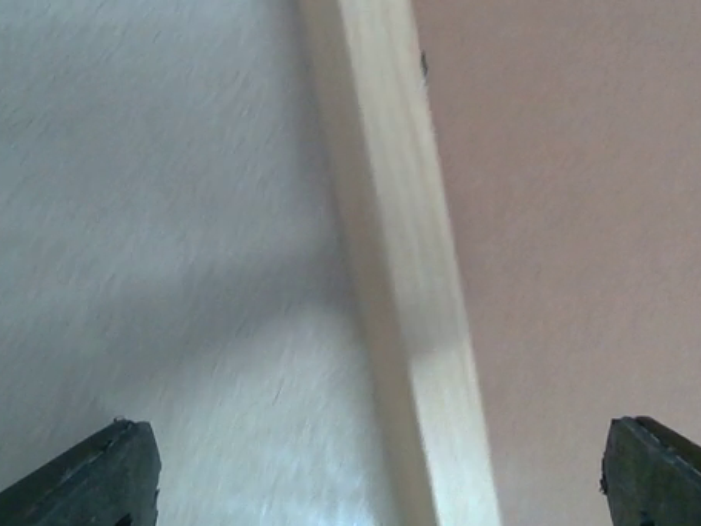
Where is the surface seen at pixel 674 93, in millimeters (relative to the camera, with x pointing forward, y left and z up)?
(167, -93, 49)

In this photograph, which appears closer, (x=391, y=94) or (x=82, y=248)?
(x=82, y=248)

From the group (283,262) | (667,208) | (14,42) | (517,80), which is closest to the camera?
(14,42)

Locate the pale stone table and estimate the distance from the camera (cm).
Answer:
(79, 102), 9.5 cm

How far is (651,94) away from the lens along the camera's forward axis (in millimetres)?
162

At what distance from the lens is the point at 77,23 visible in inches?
3.72

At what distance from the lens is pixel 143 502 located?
9.3cm

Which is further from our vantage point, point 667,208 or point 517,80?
point 667,208

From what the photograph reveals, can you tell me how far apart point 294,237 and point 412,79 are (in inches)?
1.62

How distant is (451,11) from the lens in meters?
0.128

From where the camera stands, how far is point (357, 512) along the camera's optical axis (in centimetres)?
12.4

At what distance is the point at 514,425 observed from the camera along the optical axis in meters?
0.143

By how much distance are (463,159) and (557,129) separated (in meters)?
0.031

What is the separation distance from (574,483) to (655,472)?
8.5cm

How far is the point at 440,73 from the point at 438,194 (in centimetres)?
2.6

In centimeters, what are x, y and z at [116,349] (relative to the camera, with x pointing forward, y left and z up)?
(10.0, 3.8, -1.4)

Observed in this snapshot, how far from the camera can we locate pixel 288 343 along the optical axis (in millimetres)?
115

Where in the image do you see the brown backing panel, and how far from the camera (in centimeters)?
[647,148], 16.2 centimeters

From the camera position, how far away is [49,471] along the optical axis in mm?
76
